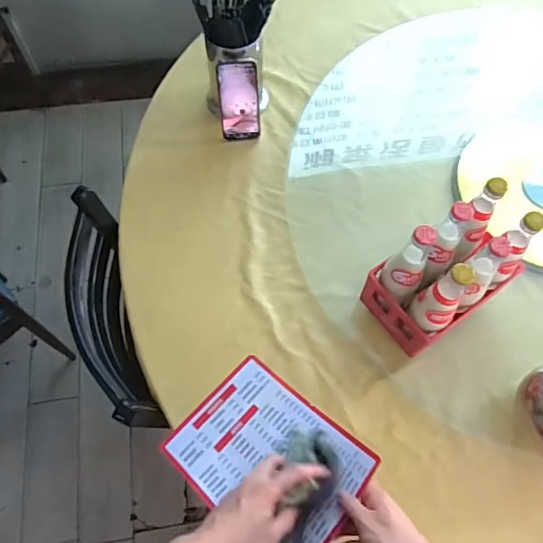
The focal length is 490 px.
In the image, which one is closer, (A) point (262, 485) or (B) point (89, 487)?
(A) point (262, 485)

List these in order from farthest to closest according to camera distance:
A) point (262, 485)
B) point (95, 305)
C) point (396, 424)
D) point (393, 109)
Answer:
point (393, 109), point (95, 305), point (396, 424), point (262, 485)

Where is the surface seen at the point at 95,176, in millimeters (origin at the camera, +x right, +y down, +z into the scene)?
(-664, -358, 1830)

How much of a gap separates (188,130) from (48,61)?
1.287m

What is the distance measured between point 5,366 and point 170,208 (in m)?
0.976

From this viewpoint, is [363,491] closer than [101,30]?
Yes

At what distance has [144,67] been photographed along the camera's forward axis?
6.535ft

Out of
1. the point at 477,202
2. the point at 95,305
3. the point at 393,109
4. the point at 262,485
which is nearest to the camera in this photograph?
the point at 262,485

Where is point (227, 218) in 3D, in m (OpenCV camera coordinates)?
(-0.081, -0.097, 0.887)

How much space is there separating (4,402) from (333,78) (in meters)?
1.844

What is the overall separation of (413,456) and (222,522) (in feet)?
1.114

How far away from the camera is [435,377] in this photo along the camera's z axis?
2.539 ft

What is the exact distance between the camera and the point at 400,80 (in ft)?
7.280

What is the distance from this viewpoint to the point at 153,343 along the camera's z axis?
0.798m

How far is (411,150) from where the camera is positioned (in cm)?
265.1

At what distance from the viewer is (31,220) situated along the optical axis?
69.00 inches

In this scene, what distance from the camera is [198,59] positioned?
103.4 cm

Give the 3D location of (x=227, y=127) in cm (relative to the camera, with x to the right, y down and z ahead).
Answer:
(-8.4, -27.7, 93.6)

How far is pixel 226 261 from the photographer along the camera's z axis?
0.854 m

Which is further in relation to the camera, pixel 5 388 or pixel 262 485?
pixel 5 388

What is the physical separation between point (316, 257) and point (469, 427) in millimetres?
360

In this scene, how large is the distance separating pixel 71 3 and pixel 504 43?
5.200 ft

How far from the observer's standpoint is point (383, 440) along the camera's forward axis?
0.736 meters
